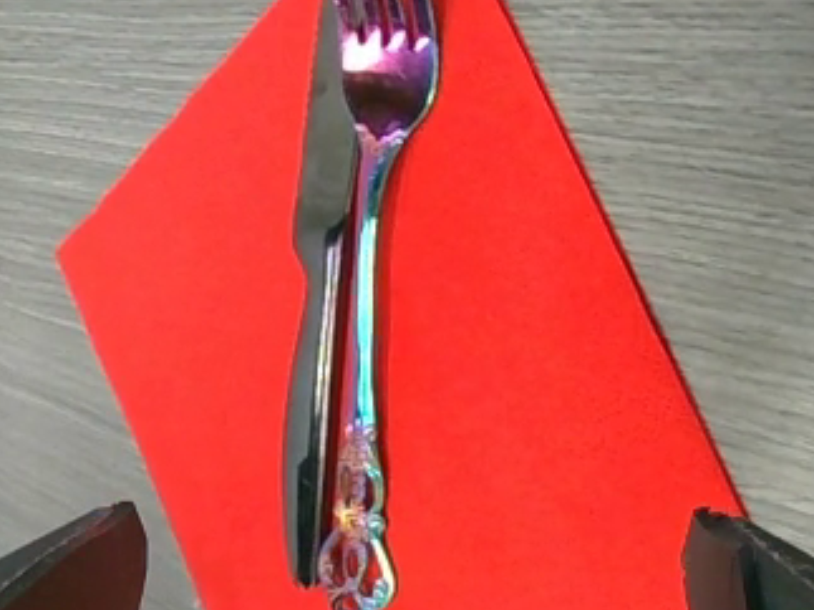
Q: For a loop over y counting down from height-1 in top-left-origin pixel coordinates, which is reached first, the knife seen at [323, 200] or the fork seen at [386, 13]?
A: The knife.
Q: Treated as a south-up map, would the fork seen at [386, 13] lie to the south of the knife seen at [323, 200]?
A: Yes.
